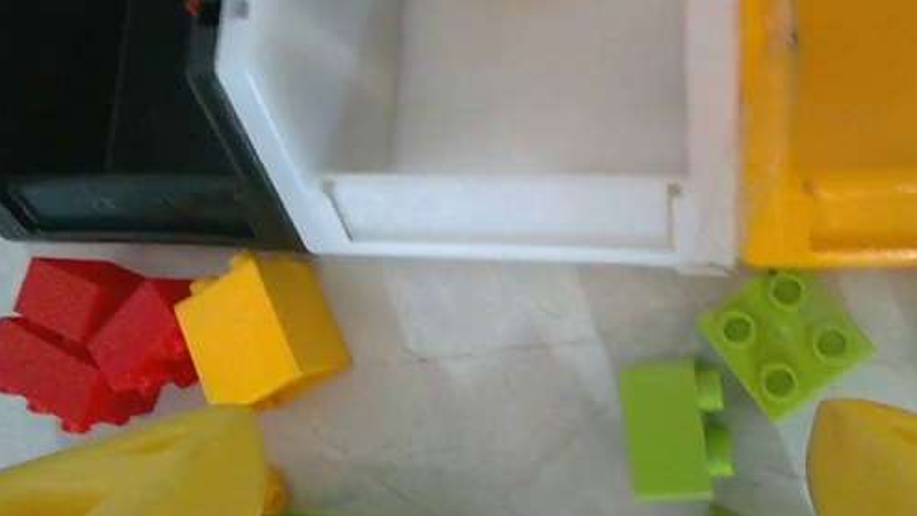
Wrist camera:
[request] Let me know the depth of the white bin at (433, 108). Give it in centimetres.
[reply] 24.2 cm.
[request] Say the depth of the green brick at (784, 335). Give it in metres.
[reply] 0.185 m.
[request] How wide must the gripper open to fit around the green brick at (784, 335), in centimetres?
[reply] 3.1 cm.
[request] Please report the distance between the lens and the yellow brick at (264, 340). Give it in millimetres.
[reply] 214 mm.
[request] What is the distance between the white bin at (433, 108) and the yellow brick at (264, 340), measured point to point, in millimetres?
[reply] 89 mm.
